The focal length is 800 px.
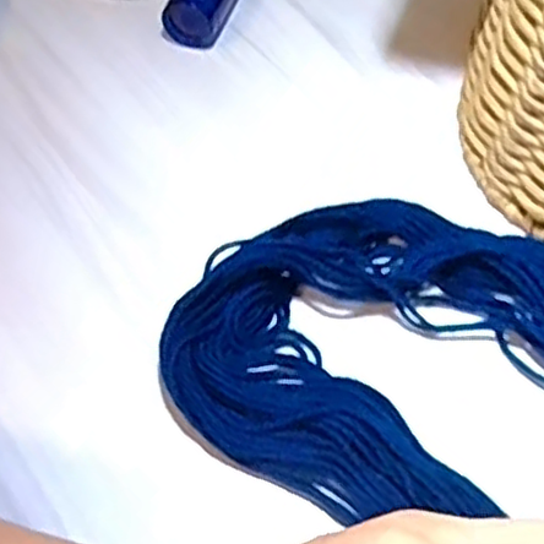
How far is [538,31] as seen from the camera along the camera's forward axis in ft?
0.986

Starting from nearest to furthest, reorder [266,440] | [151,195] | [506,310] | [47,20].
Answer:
[266,440] < [506,310] < [151,195] < [47,20]

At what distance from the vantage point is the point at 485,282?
1.075ft

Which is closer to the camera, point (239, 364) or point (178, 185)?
point (239, 364)

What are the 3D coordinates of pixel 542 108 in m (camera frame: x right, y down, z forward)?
(0.106, -0.064, 0.312)

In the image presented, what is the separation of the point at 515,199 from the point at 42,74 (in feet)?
0.803

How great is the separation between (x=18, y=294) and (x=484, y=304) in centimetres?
20.1

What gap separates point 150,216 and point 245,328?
112 millimetres

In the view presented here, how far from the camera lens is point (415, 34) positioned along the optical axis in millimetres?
430

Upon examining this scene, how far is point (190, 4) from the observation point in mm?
411

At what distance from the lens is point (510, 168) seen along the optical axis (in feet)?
1.119

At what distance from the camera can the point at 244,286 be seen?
311 mm

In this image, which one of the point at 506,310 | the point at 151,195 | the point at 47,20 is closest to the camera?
the point at 506,310

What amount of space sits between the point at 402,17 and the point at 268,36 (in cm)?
7.5

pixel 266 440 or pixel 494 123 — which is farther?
pixel 494 123

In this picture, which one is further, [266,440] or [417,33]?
[417,33]

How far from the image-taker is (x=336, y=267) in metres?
0.314

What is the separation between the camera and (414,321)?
0.324 m

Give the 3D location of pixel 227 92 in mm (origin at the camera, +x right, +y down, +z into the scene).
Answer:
(-23, -94, 419)

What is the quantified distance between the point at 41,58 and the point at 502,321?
270 millimetres

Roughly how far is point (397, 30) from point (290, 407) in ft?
0.787

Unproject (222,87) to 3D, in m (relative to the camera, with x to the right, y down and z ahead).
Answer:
(-0.026, -0.097, 0.420)

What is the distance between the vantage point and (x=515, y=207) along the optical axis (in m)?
0.349
